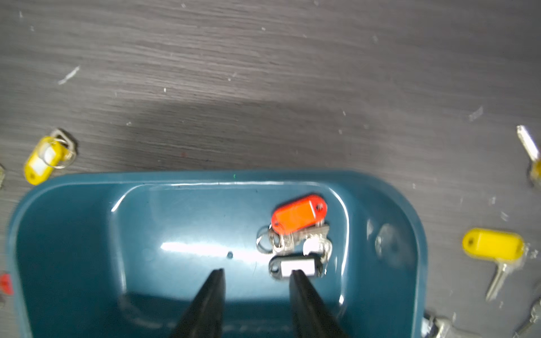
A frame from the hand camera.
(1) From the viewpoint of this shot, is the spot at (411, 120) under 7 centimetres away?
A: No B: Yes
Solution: A
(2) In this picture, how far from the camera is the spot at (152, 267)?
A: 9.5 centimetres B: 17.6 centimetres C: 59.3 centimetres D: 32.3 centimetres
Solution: B
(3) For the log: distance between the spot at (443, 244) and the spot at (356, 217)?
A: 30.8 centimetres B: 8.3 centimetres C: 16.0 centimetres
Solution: B
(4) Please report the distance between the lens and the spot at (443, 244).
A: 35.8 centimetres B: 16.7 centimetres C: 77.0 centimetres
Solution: B
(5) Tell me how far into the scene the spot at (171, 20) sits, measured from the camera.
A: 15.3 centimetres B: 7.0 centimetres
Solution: A
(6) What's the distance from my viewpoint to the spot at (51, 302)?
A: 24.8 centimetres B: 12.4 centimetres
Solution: B
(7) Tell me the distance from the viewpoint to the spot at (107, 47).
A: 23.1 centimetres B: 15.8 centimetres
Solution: B
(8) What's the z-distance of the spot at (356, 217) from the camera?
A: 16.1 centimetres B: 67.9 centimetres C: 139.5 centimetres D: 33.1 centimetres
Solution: A
